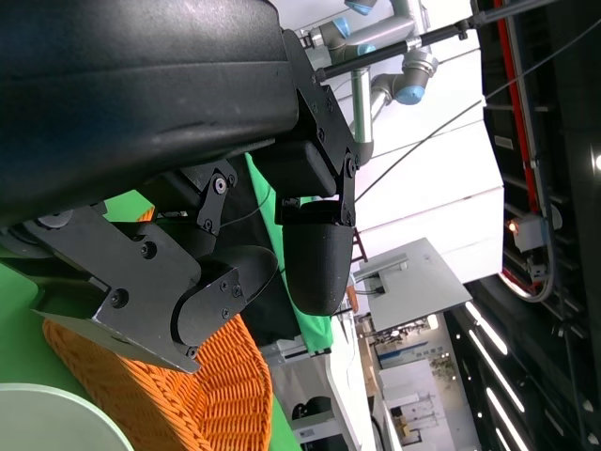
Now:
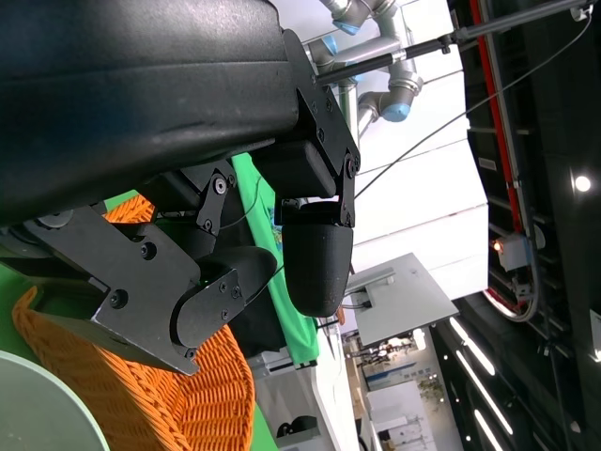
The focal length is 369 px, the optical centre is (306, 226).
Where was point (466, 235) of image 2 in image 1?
[480, 218]
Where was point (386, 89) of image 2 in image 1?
[400, 71]
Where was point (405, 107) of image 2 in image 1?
[419, 90]
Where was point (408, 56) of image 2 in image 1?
[423, 44]
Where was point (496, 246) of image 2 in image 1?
[511, 227]
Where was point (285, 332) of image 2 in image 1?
[299, 320]
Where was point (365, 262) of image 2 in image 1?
[379, 247]
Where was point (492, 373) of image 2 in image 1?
[505, 352]
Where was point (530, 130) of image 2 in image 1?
[549, 107]
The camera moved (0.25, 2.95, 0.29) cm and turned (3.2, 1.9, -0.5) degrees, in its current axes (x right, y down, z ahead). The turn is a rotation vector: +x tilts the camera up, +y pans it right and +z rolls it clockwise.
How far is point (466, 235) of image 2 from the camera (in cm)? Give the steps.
In image 1: (480, 218)
Lens distortion: small
Corrected for the turn = (480, 218) rotated by (-3.2, -1.9, 0.5) degrees = (465, 240)
Shift in y = 240 - 235 = 5 px, too small to triangulate
Depth by eye ≈ 206.2 cm
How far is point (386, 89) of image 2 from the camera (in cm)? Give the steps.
In image 1: (400, 71)
Lens distortion: small
Corrected for the turn = (400, 71) rotated by (-3.2, -1.9, 0.5) degrees = (386, 97)
Shift in y = 97 - 89 = 8 px, too small to triangulate
Depth by eye ≈ 166.1 cm
